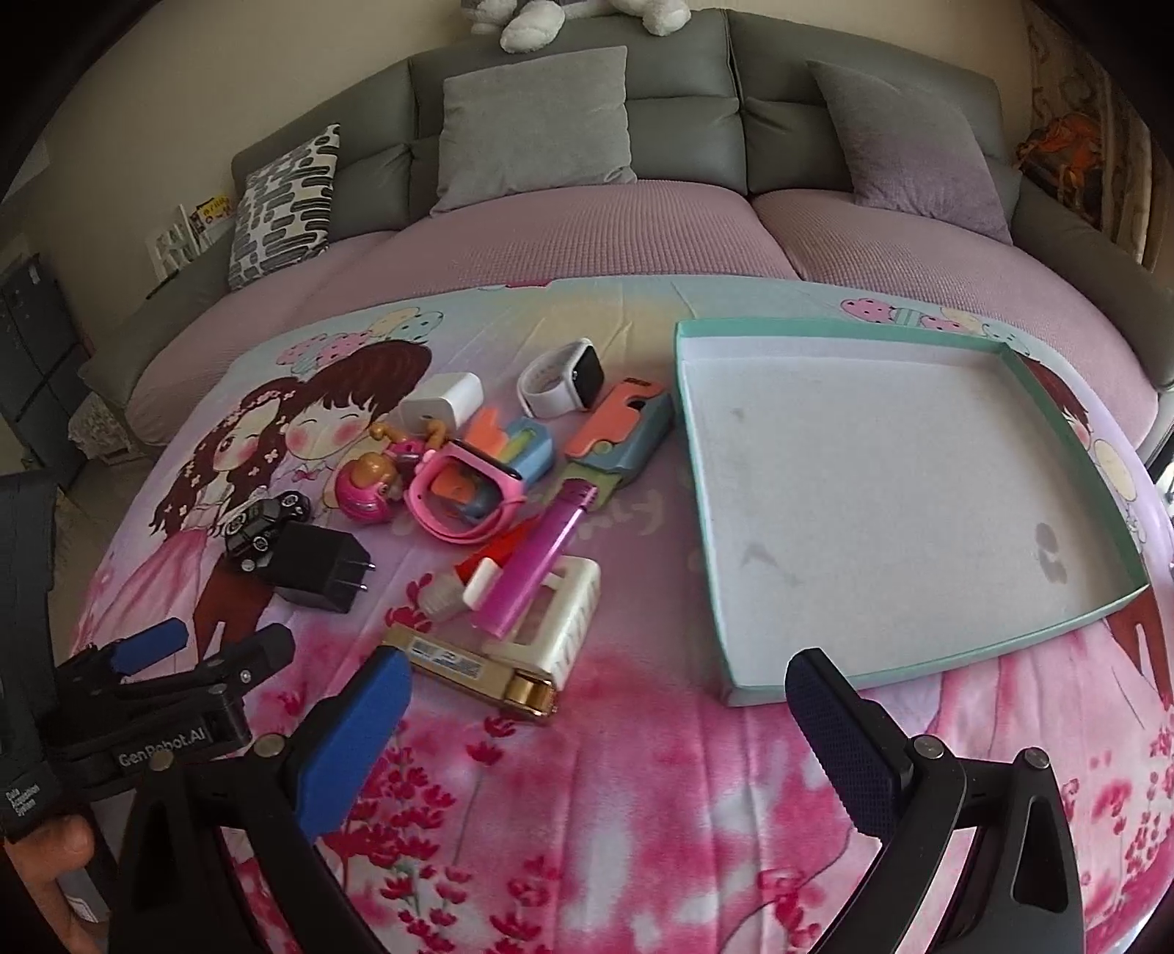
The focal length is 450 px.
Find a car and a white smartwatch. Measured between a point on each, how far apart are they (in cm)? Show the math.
Car: at (250, 534), depth ≈ 23.2 cm
White smartwatch: at (560, 382), depth ≈ 26.3 cm
Gap across the image ≈ 22.4 cm
Depth gap = 26.3 − 23.2 = 3.1 cm
Straight-line distance = √(gap across the image² + depth gap²) = √(22.4² + 3.1²) = 22.6 cm
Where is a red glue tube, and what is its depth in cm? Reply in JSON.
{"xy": [442, 601], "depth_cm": 19.8}
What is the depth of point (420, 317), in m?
0.401
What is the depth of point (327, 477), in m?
0.285
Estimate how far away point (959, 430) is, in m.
0.227
